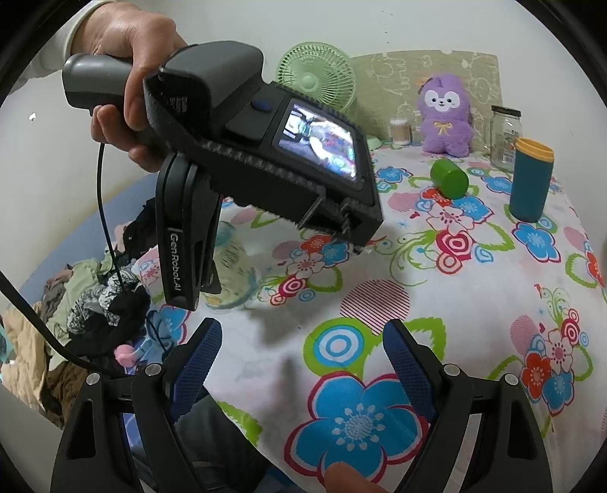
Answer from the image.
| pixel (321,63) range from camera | 15.5 inches. |
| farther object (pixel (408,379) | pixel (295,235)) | Pixel (295,235). |
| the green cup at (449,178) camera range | 10.6 inches. |
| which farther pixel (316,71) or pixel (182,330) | Pixel (316,71). |
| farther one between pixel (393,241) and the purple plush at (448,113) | The purple plush at (448,113). |
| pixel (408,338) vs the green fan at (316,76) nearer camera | Pixel (408,338). |
